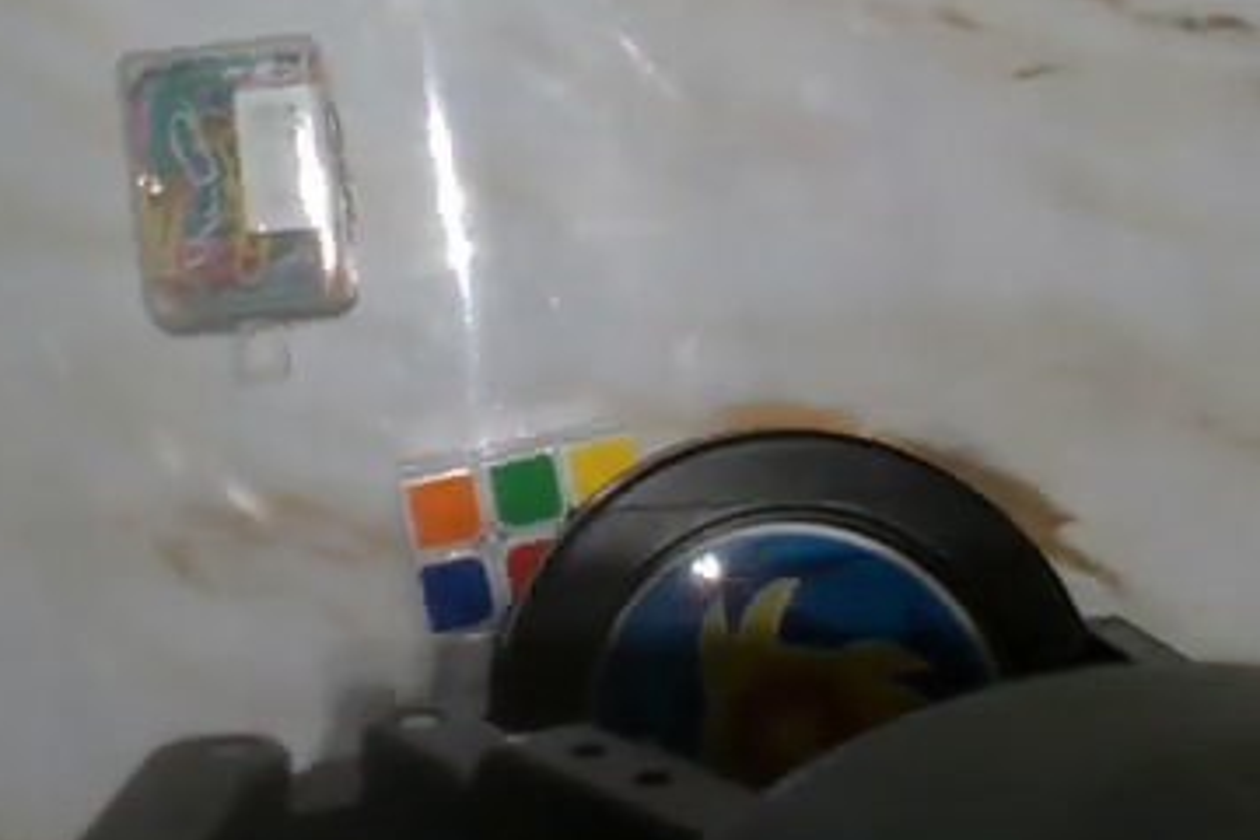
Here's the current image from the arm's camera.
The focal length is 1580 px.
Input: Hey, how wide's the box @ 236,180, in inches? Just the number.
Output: 2.1
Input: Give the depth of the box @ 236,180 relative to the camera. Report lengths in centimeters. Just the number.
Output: 39.7
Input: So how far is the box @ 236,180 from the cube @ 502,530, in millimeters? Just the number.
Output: 113
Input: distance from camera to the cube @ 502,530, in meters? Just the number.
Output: 0.359
